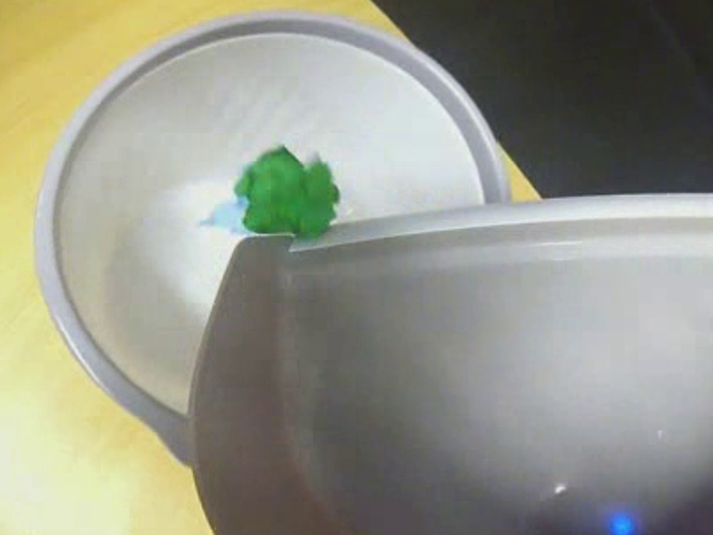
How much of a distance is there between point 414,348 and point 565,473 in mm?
67

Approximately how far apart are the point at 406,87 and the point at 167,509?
0.343 m

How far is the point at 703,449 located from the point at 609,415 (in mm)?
32

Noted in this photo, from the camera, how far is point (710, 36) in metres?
0.352

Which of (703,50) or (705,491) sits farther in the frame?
(703,50)

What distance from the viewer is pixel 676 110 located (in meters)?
0.406

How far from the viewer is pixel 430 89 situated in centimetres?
33.7

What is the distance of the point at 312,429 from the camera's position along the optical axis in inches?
7.23

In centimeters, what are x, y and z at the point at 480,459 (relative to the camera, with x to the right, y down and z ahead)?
(3.7, 6.6, 16.0)

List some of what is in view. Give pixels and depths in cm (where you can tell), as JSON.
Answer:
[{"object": "green paper ball", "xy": [285, 190]}, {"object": "grey dustpan", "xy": [556, 422], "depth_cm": 15.6}, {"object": "open bin", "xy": [167, 245]}]

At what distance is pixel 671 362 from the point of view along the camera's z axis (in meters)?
0.150

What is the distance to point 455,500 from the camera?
15.7cm

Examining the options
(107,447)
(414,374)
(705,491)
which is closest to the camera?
(705,491)

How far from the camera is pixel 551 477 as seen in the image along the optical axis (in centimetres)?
14.9

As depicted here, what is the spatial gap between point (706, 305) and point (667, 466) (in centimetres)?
6.0

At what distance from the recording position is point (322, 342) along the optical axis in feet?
0.647

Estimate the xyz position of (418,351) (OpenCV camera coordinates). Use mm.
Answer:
(20, 31, 183)
